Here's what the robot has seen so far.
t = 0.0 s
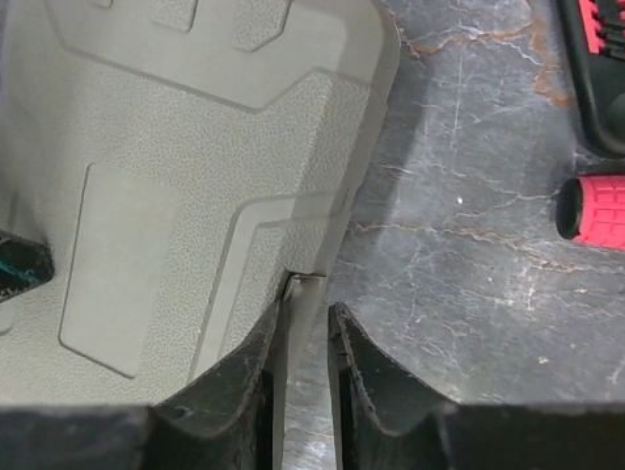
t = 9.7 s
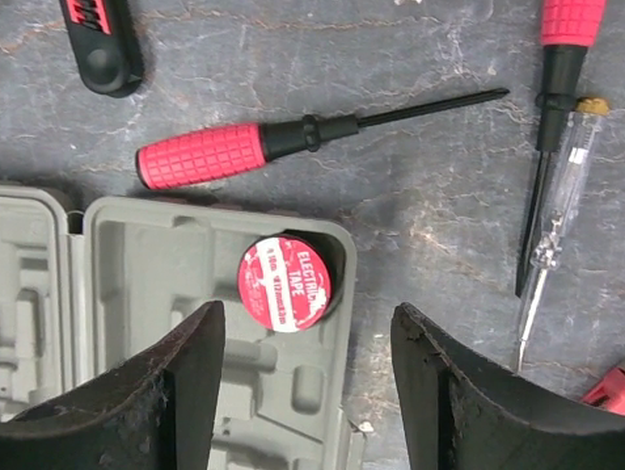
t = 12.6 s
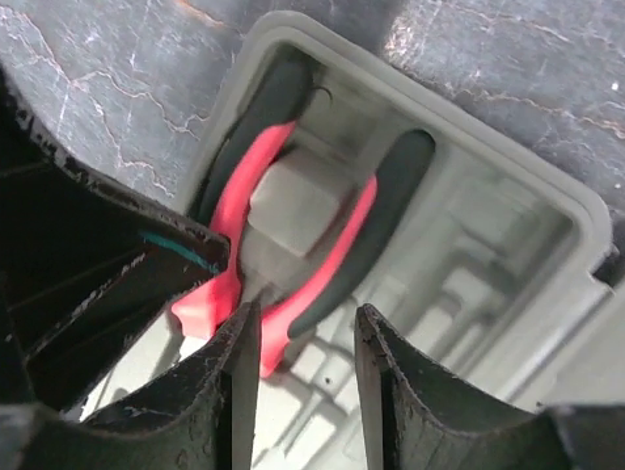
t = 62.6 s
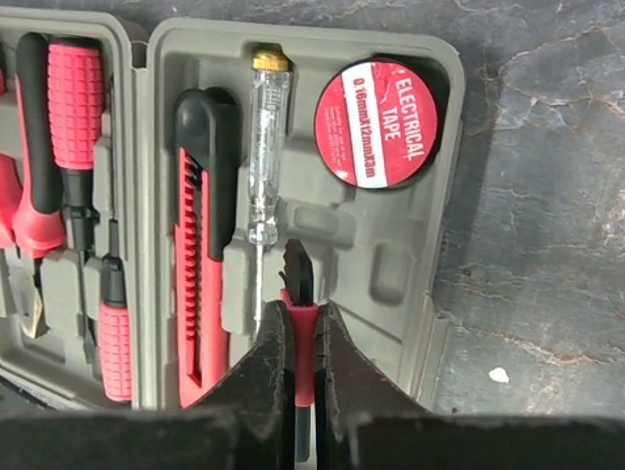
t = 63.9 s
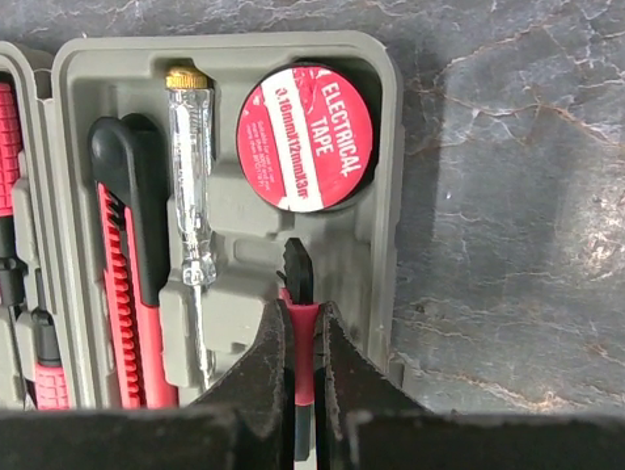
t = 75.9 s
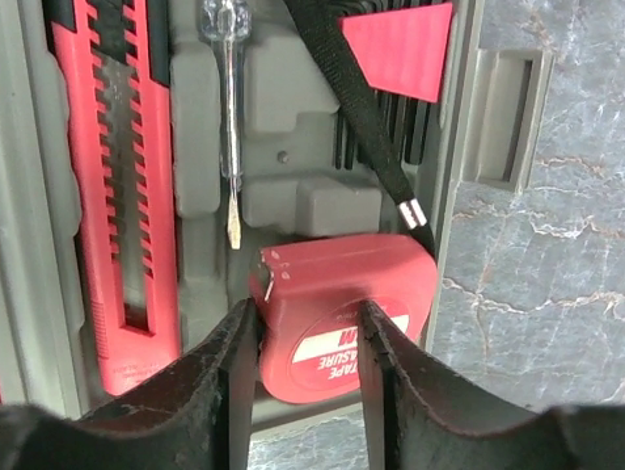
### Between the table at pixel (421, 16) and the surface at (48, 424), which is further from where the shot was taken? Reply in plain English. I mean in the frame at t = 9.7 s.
Probably the table at pixel (421, 16).

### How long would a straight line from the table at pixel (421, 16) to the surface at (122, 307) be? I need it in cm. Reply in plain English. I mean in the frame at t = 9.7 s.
19.5 centimetres

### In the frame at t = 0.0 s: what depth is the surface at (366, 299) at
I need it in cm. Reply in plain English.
I'd estimate 19.0 centimetres.

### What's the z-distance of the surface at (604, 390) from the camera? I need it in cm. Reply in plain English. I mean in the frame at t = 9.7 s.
Estimated at 23.8 centimetres.

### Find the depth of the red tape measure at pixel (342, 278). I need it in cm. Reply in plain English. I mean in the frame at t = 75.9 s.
14.1 centimetres.

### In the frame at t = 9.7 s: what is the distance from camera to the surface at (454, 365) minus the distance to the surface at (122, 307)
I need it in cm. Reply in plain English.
Around -16.0 centimetres, I think.

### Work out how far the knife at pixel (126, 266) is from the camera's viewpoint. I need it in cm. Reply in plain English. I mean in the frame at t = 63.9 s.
19.3 centimetres or so.

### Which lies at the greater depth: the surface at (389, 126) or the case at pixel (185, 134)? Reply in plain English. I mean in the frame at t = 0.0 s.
The surface at (389, 126) is further away.

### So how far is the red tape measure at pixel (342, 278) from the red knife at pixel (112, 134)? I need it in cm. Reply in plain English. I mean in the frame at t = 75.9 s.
About 6.8 centimetres.

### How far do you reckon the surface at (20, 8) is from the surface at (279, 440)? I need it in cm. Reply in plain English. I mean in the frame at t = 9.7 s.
I'd say 23.4 centimetres.

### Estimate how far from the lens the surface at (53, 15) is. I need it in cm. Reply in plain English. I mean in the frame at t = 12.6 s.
That's 21.0 centimetres.

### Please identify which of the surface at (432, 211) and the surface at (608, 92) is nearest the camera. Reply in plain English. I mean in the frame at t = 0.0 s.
That's the surface at (608, 92).

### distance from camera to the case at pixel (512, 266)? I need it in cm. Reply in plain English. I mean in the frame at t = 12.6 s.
That's 17.0 centimetres.

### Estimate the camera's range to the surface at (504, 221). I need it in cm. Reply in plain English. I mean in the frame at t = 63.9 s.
Around 15.2 centimetres.

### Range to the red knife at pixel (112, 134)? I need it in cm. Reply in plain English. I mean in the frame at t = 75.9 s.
The red knife at pixel (112, 134) sits about 12.2 centimetres away.

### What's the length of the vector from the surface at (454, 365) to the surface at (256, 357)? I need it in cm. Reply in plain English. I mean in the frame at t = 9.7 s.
About 16.2 centimetres.

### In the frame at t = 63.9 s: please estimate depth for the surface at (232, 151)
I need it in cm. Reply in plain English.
Somewhere near 17.1 centimetres.

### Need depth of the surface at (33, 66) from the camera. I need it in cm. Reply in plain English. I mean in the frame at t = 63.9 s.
Its depth is about 18.2 centimetres.

